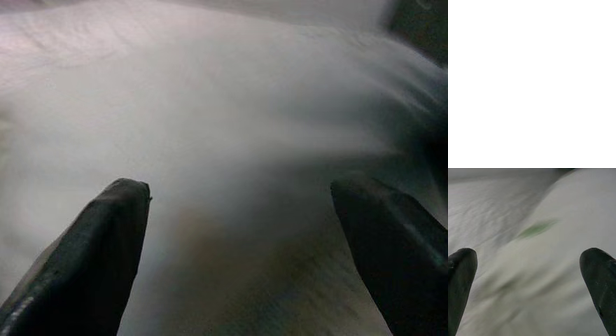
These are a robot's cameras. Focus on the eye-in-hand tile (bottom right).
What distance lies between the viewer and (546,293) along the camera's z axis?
16.8 centimetres

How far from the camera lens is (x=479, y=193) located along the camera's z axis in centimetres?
80.1

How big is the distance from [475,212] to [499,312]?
48.5 centimetres

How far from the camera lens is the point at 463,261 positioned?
79 mm

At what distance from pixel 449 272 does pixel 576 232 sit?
138 millimetres

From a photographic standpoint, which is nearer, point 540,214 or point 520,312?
point 520,312

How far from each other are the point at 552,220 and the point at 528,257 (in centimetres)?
5.9

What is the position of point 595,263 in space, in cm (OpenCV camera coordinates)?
(3.3, 0.6, 8.8)

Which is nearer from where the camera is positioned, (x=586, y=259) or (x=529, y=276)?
(x=586, y=259)

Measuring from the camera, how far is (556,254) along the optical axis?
16.8 cm

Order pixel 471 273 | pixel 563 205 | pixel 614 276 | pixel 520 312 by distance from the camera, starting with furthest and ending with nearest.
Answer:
pixel 563 205
pixel 520 312
pixel 471 273
pixel 614 276

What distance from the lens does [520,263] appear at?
182 mm

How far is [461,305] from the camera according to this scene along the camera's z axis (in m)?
0.077

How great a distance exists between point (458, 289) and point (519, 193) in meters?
0.774

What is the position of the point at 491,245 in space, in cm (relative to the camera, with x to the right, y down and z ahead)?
(-10.4, -1.6, 41.0)

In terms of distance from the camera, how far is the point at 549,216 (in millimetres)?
215

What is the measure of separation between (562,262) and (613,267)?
8.8 centimetres

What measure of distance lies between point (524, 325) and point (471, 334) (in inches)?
2.77

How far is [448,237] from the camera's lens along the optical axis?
450 mm

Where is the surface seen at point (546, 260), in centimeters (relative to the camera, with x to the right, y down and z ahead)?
(1.5, 0.8, 17.0)

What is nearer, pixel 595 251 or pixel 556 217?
pixel 595 251

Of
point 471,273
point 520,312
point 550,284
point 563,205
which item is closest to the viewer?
point 471,273

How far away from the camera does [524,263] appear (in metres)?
0.180
